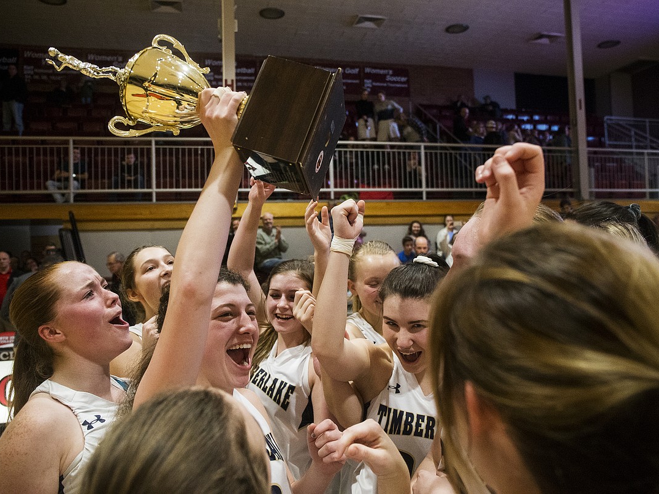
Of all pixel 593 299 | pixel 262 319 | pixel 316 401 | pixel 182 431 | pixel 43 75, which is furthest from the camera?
pixel 43 75

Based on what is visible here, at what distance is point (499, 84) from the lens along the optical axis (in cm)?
1419

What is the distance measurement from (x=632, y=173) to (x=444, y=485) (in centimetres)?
1228

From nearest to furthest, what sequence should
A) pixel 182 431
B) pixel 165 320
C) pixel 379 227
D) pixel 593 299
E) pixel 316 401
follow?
pixel 593 299, pixel 182 431, pixel 165 320, pixel 316 401, pixel 379 227

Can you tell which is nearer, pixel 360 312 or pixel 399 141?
pixel 360 312

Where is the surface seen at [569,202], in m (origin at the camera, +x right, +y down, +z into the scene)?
(3.31, -0.61, 7.85)

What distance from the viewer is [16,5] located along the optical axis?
10.3m

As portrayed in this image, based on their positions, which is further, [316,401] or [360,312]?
[360,312]

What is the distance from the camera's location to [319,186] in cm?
141

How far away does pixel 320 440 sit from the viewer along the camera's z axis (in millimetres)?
1448

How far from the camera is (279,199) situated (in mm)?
9666

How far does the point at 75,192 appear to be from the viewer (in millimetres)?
8330

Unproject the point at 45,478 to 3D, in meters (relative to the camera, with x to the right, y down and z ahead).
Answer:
(-0.70, 0.57, 1.42)

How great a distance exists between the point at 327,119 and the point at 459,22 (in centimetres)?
1120

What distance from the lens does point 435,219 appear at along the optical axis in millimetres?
9706

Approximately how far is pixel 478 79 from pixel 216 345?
1372 centimetres

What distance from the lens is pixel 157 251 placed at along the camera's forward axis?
118 inches

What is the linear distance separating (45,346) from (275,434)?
969 mm

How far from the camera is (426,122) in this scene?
42.5ft

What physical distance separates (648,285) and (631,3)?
12450 millimetres

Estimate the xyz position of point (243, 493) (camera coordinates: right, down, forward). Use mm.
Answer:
(-119, 341, 791)

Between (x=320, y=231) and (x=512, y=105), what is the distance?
532 inches

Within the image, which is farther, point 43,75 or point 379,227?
point 43,75
